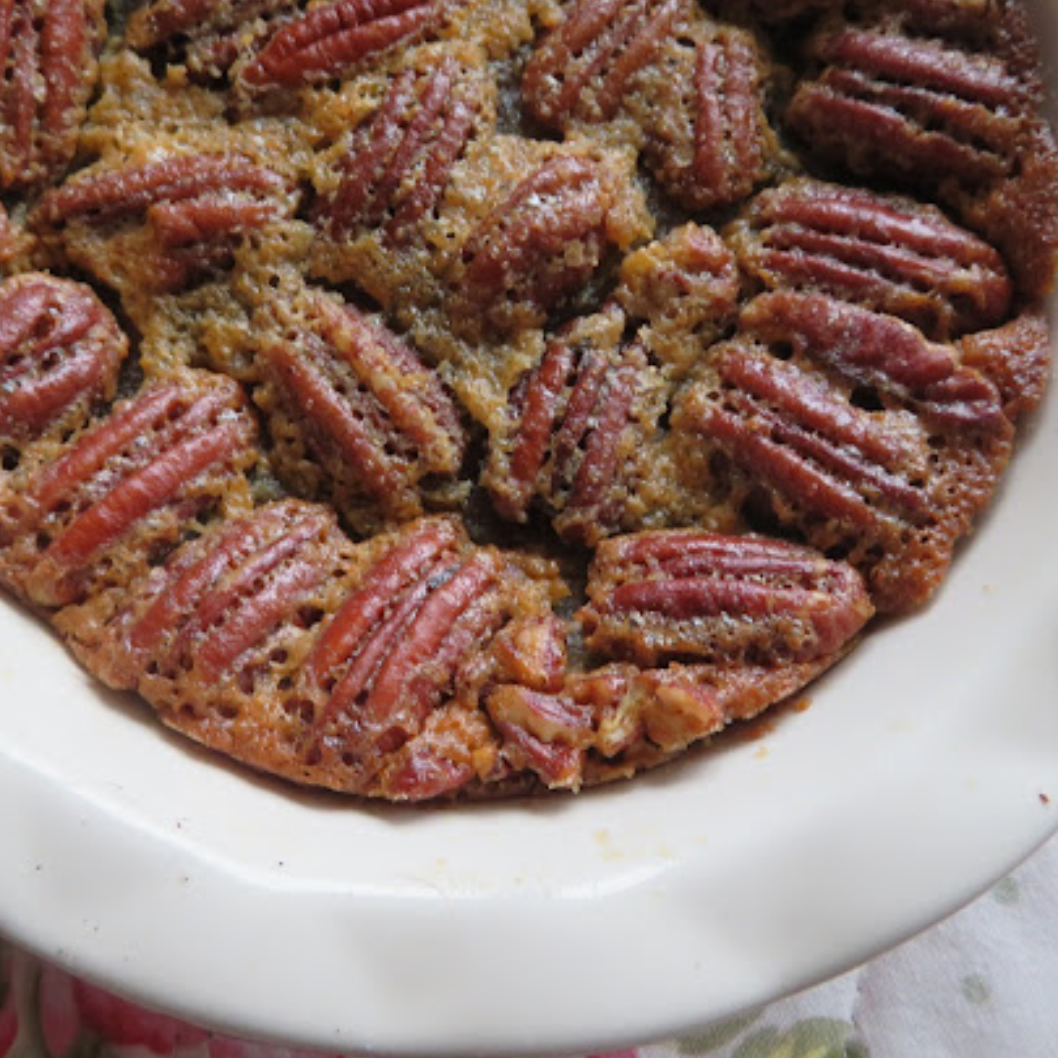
I need the length of the caramelized pecan topping at pixel (719, 599). I need it in centimetres. Round it. -> 3 cm
